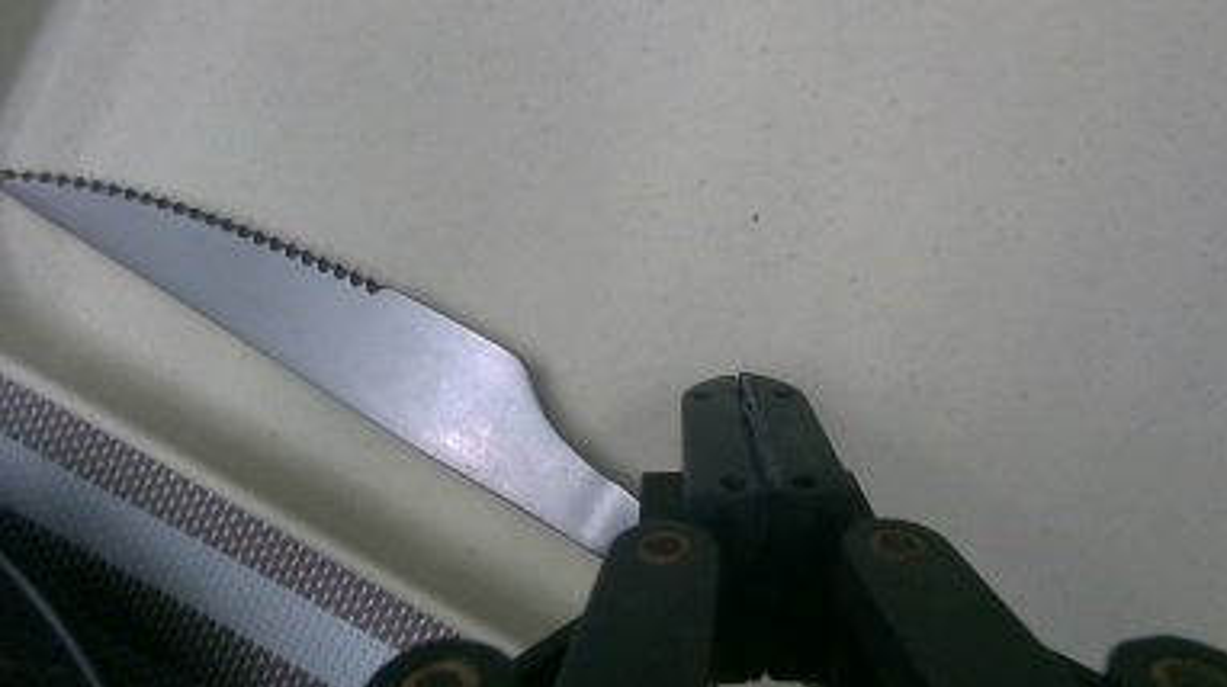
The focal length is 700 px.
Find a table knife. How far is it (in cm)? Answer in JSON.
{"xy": [345, 345], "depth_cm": 11.9}
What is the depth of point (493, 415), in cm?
11.7
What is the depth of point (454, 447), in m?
0.12
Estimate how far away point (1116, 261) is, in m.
0.11
